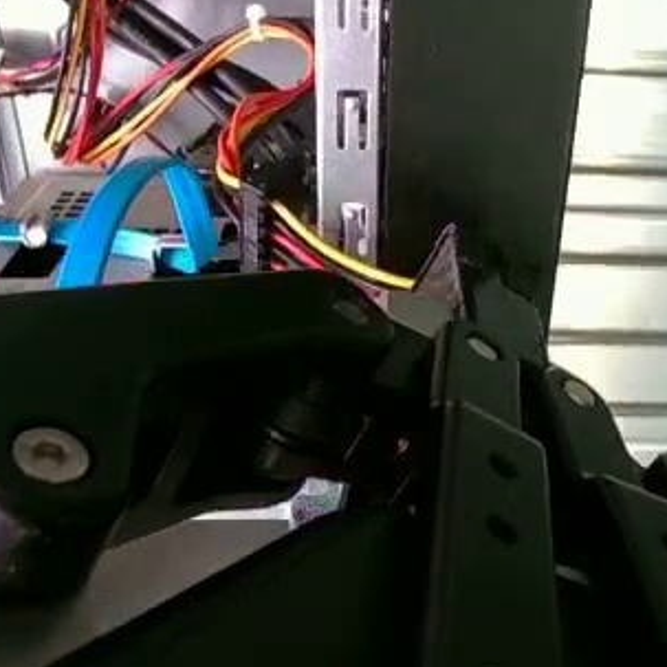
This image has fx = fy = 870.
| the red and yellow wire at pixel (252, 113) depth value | 20 cm |
